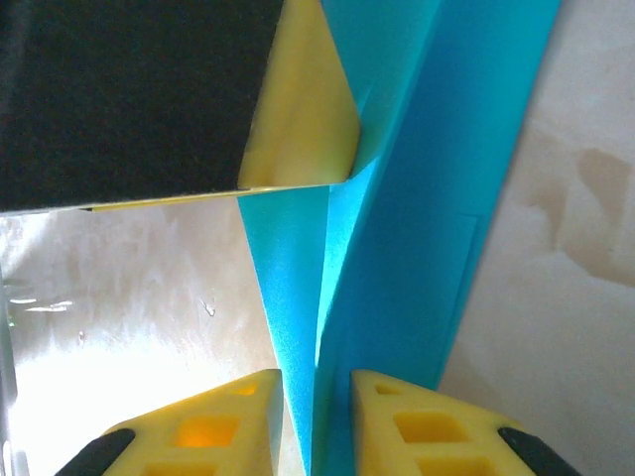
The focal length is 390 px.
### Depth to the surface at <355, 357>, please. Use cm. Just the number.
9.7

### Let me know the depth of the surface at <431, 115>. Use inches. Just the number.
3.7

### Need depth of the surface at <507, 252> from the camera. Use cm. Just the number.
8.3

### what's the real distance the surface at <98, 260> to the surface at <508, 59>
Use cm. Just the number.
20.2

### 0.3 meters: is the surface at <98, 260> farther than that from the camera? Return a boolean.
false

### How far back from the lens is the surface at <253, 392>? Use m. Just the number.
0.079

